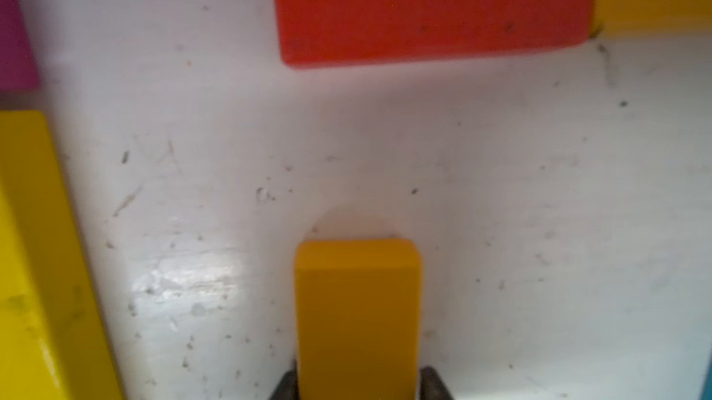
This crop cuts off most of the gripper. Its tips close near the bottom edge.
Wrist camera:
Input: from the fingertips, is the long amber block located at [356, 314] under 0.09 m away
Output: yep
